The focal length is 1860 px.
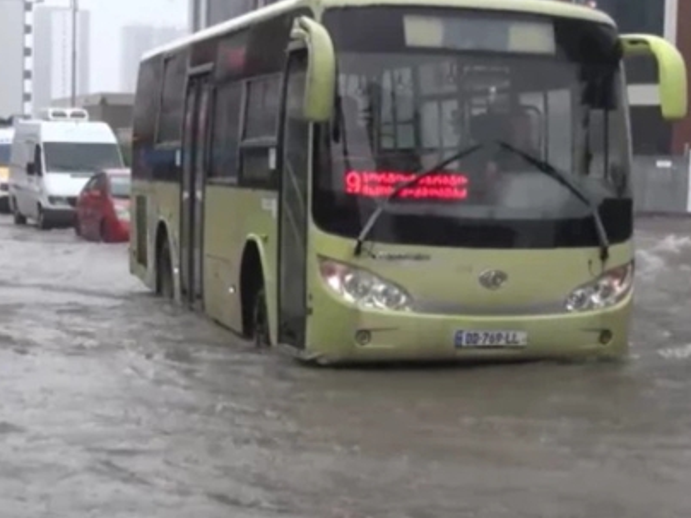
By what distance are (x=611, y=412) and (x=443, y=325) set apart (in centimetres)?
165

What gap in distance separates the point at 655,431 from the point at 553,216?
7.89ft

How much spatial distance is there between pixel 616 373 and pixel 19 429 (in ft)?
15.6

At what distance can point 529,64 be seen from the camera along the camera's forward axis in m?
13.3

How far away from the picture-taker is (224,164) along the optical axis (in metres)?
16.2

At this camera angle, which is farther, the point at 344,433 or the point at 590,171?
the point at 590,171

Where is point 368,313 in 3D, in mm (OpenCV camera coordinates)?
(163, 386, 13105)

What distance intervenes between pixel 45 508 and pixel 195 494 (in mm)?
775

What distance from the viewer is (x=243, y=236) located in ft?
49.9

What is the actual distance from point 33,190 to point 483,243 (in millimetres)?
28427

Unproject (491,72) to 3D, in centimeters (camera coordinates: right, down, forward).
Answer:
(104, -132, 1320)

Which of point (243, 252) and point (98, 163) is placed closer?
point (243, 252)

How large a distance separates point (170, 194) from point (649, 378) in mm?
6942

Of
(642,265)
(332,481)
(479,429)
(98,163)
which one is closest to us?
(332,481)

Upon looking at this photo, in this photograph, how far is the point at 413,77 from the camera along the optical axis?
13062 millimetres

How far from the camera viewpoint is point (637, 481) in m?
9.64

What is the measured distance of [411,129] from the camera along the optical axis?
13.0m

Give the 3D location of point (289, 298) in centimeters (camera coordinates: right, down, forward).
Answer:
(-41, 29, 1380)

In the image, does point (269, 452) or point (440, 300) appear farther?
point (440, 300)

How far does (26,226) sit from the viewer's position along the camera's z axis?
41.7 meters

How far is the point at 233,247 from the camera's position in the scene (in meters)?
15.6

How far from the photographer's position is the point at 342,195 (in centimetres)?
1297

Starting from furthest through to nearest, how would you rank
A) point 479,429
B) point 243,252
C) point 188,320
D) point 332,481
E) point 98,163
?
point 98,163 → point 188,320 → point 243,252 → point 479,429 → point 332,481
